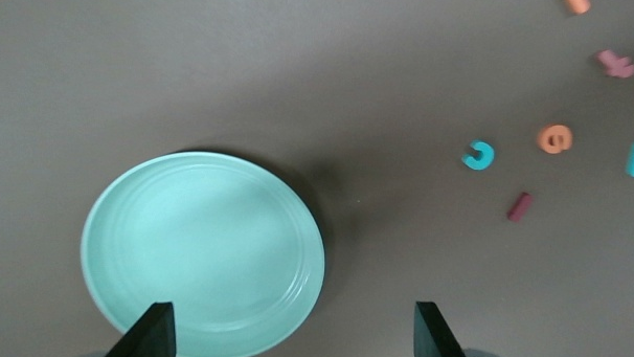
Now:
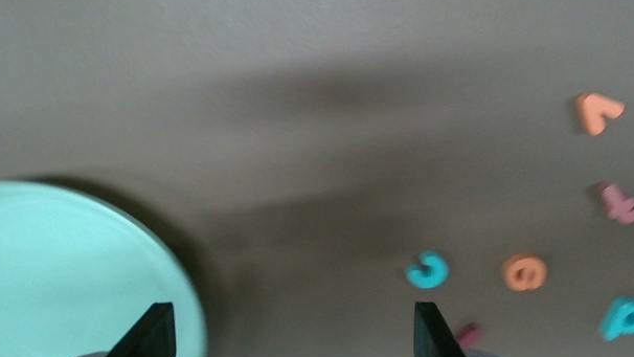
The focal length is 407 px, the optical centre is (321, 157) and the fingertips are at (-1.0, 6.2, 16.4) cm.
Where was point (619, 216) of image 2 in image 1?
[619, 73]
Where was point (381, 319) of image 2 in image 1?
[452, 205]
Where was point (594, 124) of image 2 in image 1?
[580, 5]
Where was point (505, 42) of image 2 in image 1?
out of view
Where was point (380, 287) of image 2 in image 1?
[445, 178]
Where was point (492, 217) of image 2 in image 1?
[518, 100]
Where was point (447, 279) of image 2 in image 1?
[495, 158]
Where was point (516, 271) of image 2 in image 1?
[547, 139]
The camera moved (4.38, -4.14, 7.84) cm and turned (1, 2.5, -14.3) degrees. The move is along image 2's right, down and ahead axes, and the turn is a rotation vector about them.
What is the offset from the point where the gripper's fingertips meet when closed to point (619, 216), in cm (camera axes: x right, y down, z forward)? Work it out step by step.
Match in image 1: (619, 73)
Lens distortion: small
With the camera's turn undone = (619, 73) rotated by (-1, -2.5, 14.3) degrees = (602, 154)
Parallax in y = 154 - 216 = -62 px
Pixels from centre = 154 - 157 = -3 px
Depth = (focal length * move down - pixels from centre * move ahead) / parallax = (407 * (-4.14) - (-3) * 7.84) / (-62) = (-1684.98 - (-23.52)) / (-62) = -1661.46 / (-62) = 26.8 cm
Right of the camera ≈ 19.9 cm
Down from the camera ≈ 3.9 cm
From the fingertips = (right, down, depth) - fingertips = (19.9, 3.9, 26.8) - (-1.0, 6.2, 16.4) = (20.9, -2.3, 10.4) cm
Between the fingers? no
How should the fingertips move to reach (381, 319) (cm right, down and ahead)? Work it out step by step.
Match in image 1: (452, 205)
Lens distortion: small
With the camera's turn undone = (452, 205) rotated by (-1, -2.5, 14.3) degrees = (417, 240)
Parallax in y = 240 - 319 = -79 px
Pixels from centre = 240 - 157 = 83 px
Depth = (focal length * move down - pixels from centre * move ahead) / parallax = (407 * (-4.14) - 83 * 7.84) / (-79) = (-1684.98 - 650.72) / (-79) = -2335.7 / (-79) = 29.6 cm
Right of the camera = (x - centre x) * depth / focal length = (381 - 321) * 29.6 / 407 = 4.4 cm
Down from the camera = (y - centre y) * depth / focal length = (319 - 157) * 29.6 / 407 = 11.8 cm
From the fingertips = (right, down, depth) - fingertips = (4.4, 11.8, 29.6) - (-1.0, 6.2, 16.4) = (5.4, 5.6, 13.2) cm
Between the fingers? no
